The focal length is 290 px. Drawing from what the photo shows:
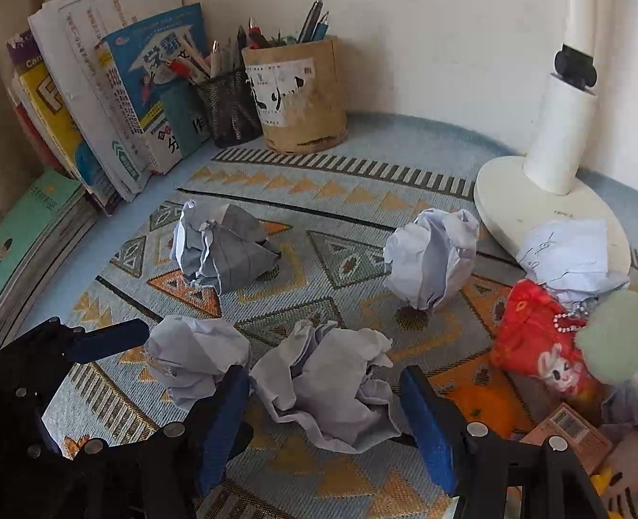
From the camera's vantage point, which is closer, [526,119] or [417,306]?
[417,306]

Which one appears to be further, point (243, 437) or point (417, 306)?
point (417, 306)

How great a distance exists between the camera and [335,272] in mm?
189

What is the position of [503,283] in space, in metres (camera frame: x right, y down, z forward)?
(0.119, 0.012, 0.163)

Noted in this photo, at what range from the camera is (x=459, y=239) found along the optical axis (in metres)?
0.122

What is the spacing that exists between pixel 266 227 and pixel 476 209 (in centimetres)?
16.8

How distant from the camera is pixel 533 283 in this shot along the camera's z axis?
0.131 metres

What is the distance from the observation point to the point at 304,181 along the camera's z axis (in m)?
0.262

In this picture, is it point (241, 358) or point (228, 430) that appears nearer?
point (228, 430)

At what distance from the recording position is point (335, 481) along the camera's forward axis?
0.107m

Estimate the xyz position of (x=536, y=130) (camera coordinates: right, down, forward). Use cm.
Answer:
(18.2, -11.7, 18.2)

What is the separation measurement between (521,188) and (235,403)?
25.0 centimetres

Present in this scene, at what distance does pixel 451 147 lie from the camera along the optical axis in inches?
10.63

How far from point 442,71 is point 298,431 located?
1.090ft

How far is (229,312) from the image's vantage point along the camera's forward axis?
18.1cm

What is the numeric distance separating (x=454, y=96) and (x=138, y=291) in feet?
1.159

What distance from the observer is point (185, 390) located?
113 millimetres
